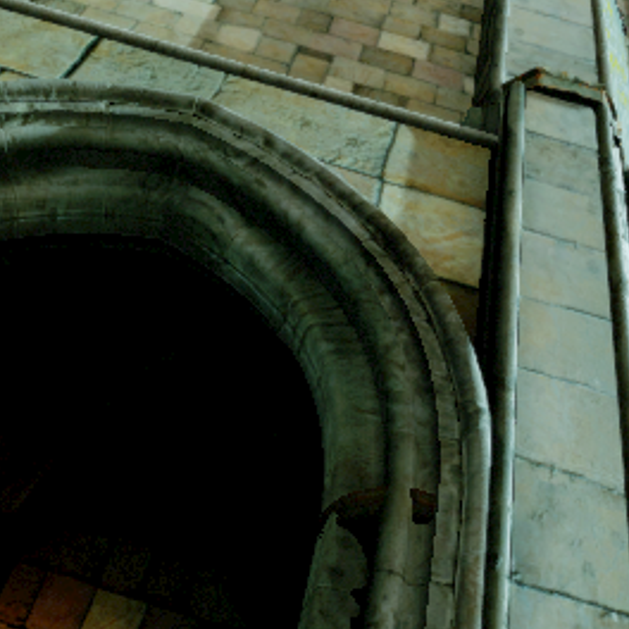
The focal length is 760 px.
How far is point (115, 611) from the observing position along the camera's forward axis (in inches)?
320

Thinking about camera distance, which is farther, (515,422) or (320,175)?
(320,175)

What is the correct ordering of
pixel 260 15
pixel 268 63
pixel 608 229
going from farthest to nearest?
pixel 260 15 → pixel 268 63 → pixel 608 229

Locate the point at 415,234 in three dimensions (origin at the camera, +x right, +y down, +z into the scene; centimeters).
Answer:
(47, -36, 399)

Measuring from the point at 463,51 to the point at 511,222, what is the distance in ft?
11.0

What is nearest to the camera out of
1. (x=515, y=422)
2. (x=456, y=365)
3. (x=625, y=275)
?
(x=515, y=422)

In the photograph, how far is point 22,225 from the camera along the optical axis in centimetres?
391

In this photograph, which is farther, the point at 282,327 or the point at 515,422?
the point at 282,327

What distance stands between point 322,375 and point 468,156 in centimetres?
178

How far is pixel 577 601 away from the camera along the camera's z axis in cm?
252

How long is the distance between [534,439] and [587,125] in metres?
2.55

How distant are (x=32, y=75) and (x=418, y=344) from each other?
2575mm

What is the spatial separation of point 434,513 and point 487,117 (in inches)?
118

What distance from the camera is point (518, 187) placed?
419 cm

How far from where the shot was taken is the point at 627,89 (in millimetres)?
8136

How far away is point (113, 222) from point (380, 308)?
1.57m

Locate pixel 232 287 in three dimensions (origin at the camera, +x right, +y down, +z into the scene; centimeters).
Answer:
(-48, -13, 432)

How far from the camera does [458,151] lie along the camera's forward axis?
4.64 metres

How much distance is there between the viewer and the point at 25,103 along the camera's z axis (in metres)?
3.90

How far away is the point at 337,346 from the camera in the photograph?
11.6 ft

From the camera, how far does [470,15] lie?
24.2 feet

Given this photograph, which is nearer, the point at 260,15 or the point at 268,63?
the point at 268,63

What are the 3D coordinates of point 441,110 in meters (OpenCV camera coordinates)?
(0.88, -1.43, 6.07)
